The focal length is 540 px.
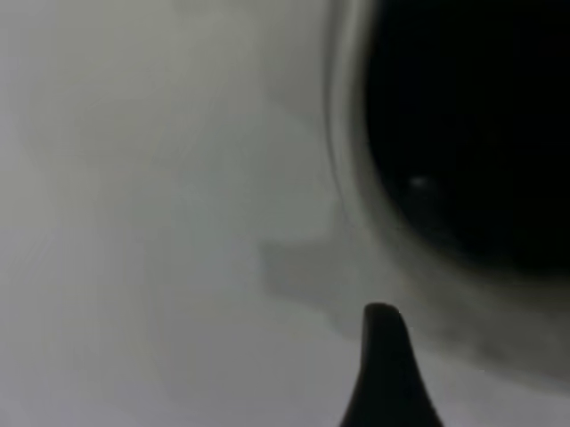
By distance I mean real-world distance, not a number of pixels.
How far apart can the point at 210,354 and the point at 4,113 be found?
0.453 feet

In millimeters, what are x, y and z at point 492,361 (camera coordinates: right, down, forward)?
(81, 57, 222)

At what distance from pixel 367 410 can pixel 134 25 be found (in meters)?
0.168

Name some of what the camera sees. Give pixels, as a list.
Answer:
- coffee [472,133]
- cup [401,258]

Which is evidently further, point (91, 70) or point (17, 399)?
point (17, 399)

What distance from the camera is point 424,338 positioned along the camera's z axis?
225mm

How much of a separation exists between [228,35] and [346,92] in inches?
1.85

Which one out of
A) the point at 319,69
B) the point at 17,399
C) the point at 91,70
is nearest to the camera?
the point at 319,69

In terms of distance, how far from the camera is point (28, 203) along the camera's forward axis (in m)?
0.245

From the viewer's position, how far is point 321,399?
0.828ft

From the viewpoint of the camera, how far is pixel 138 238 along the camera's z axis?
0.789 feet

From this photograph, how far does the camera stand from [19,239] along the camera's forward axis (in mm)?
255

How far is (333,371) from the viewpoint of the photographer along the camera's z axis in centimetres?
24.4

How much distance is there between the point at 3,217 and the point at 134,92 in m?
0.095

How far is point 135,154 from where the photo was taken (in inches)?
8.78

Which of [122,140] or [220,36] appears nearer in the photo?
[220,36]

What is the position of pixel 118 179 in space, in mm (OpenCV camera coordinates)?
(-72, -17, 229)

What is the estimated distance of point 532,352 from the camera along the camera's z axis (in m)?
0.214
